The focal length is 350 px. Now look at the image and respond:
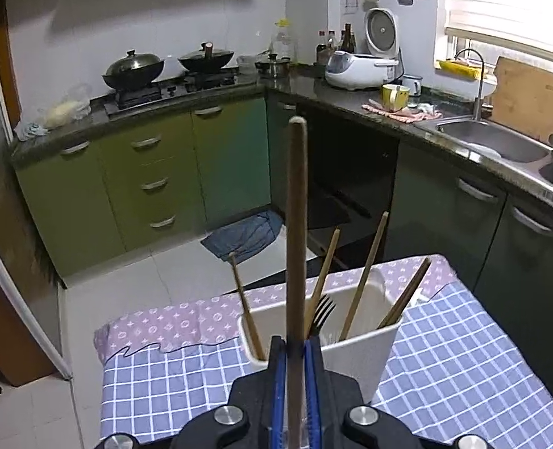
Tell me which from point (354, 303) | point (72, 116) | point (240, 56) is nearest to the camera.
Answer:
point (354, 303)

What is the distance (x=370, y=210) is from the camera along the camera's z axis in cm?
130.1

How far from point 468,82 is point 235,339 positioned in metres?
1.43

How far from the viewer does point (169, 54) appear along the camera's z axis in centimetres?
186.3

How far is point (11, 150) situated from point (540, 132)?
220.4 cm

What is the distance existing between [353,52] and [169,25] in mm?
1080

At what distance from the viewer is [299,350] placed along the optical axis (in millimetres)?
114

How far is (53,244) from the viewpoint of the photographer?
4.929 ft

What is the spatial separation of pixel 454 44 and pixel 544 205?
42.70 inches

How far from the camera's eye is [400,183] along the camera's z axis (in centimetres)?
110.7

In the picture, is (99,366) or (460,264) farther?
(99,366)

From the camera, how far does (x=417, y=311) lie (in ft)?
1.65

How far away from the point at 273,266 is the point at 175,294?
19.94 inches

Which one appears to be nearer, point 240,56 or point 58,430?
point 58,430

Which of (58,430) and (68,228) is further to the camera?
(68,228)

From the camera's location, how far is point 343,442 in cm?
6.7

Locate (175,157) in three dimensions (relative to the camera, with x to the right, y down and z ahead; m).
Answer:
(-0.495, -0.336, 1.649)

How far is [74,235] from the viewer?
1549 mm

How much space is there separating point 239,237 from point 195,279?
0.38m

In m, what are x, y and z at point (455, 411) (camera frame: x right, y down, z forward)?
(0.225, 0.230, 0.352)

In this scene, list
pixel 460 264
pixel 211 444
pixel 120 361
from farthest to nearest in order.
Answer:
pixel 460 264 → pixel 120 361 → pixel 211 444

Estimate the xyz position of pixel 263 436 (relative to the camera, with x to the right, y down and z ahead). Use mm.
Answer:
(-3, 49, 71)

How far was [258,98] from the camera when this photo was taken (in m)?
1.71
